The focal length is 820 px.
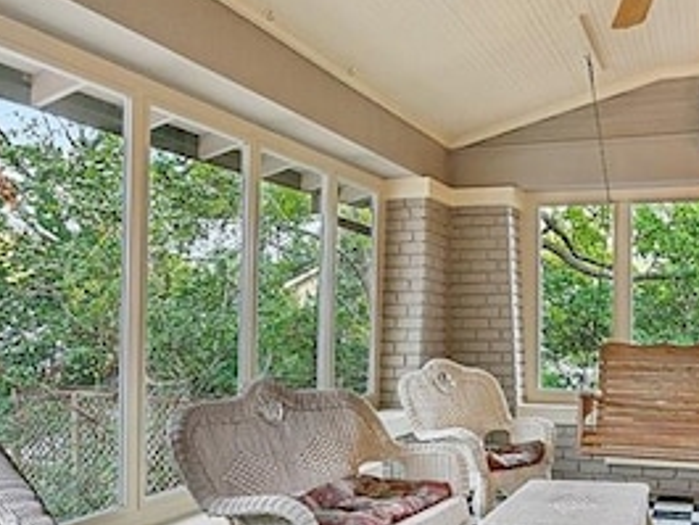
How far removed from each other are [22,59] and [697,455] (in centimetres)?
384

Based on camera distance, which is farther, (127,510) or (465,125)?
(465,125)

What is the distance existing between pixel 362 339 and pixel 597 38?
247cm

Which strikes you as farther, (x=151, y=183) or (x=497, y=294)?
(x=497, y=294)

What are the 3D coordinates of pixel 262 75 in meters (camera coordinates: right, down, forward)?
(-0.40, -0.88, 4.09)

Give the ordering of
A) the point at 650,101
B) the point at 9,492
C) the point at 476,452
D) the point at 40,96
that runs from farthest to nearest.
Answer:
the point at 650,101 → the point at 476,452 → the point at 40,96 → the point at 9,492

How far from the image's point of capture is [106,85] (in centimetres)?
340

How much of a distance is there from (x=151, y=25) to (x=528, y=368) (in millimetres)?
3996

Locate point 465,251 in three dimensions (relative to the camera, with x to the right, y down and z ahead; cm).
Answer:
(92, -7, 629)

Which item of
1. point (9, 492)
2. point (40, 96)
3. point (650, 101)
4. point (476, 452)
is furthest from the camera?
point (650, 101)

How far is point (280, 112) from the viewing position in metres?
4.30

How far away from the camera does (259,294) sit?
4359 millimetres

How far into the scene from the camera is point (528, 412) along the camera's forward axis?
19.7ft

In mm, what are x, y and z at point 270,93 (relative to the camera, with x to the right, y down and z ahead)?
(-363, -806, 4138)

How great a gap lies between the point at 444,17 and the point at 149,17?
1737mm

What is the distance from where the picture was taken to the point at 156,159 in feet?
12.2

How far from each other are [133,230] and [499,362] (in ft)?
11.1

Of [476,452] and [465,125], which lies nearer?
[476,452]

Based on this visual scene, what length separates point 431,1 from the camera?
4265mm

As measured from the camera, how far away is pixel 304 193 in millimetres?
4977

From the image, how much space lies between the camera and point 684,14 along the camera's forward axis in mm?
4824

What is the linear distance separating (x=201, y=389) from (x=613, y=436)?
249 centimetres

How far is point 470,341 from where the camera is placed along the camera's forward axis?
20.2ft
